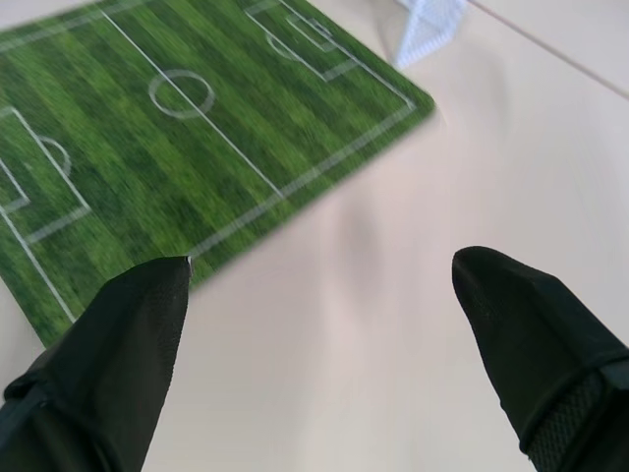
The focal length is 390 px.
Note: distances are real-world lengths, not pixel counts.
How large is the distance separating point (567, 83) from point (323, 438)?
9.96 inches

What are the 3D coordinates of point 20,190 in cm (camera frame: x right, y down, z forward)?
(-12.3, -1.9, 16.3)

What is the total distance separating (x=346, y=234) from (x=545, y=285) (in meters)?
0.110

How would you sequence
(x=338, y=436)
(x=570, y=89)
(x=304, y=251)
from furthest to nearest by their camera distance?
1. (x=570, y=89)
2. (x=304, y=251)
3. (x=338, y=436)

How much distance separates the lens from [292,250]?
0.568 feet

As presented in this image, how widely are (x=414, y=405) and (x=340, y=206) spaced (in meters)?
0.091

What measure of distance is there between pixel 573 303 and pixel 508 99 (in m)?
0.198

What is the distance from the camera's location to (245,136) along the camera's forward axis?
19.0 centimetres

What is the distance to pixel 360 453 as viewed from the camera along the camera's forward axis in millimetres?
135

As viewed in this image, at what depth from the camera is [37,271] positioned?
5.75 inches

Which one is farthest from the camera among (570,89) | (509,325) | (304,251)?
(570,89)

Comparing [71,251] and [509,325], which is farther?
[71,251]

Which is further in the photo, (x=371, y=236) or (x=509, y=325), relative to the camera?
(x=371, y=236)

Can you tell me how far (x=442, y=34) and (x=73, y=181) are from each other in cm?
22.0

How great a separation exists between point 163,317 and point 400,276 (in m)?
0.111

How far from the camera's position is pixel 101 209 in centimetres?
16.3

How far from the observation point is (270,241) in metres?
0.175

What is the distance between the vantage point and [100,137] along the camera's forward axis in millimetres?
183

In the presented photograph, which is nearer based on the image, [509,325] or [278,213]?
[509,325]

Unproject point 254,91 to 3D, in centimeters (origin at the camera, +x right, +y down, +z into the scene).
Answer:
(-3.0, -7.8, 21.0)

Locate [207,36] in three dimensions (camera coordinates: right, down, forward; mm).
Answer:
(-60, -119, 229)

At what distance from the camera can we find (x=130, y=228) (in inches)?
6.31

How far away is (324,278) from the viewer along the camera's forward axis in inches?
6.51
